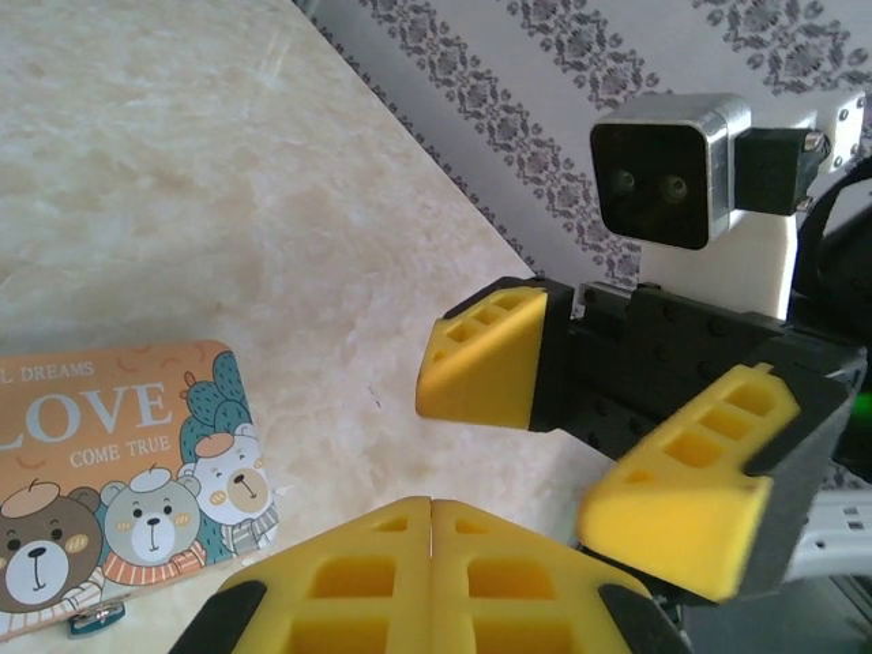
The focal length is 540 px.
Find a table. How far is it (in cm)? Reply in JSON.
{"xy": [205, 164], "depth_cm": 49.6}
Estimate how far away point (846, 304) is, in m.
0.197
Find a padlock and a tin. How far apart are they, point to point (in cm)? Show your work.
Padlock: pixel (98, 620), depth ≈ 26.4 cm
Tin: pixel (130, 470), depth ≈ 27.4 cm
Gap in the image plane ≈ 7.3 cm
Depth gap = 27.4 - 26.4 = 1.0 cm
Distance = √(gap in the image plane² + depth gap²) = √(7.3² + 1.0²) = 7.4 cm
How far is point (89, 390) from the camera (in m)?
0.282
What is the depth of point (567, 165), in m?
0.680
